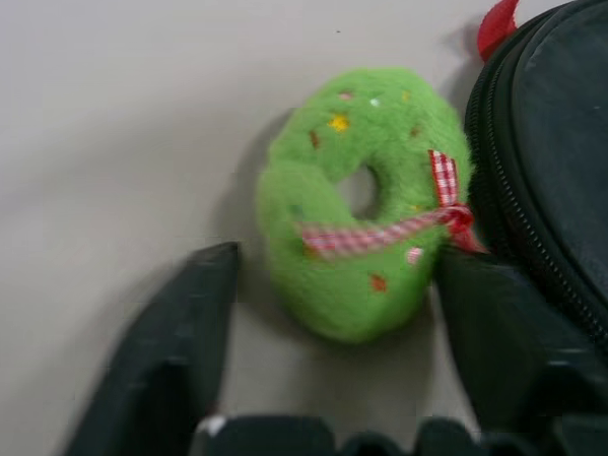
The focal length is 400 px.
Seen from the camera, of pixel (386, 396) and pixel (568, 115) the further one is pixel (568, 115).
Pixel (603, 298) sits 9.1 centimeters from the camera.
From the look of it, pixel (483, 416) is 7.9 centimeters from the camera.
The distance between the lens and pixel (143, 334) is 6.8 centimeters.
Measured in 3D, the distance from pixel (483, 416) to pixel (603, 298) is 4.1 centimeters.
Going straight from pixel (561, 266) to pixel (568, 115) covers 6.1 centimeters.
Pixel (267, 183) appears at a camera distance of 10.4 centimeters.
Going straight from pixel (267, 183) to pixel (143, 334) covers 5.0 centimeters.
